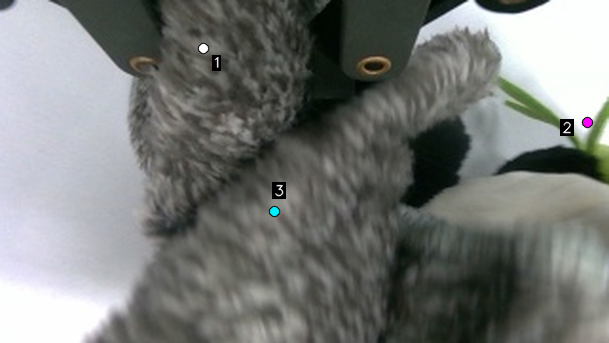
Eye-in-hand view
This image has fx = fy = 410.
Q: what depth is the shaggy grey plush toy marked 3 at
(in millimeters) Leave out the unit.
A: 73
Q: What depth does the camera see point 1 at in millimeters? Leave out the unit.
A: 64
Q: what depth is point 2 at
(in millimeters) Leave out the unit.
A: 222
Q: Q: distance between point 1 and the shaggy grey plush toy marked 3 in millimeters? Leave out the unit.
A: 30
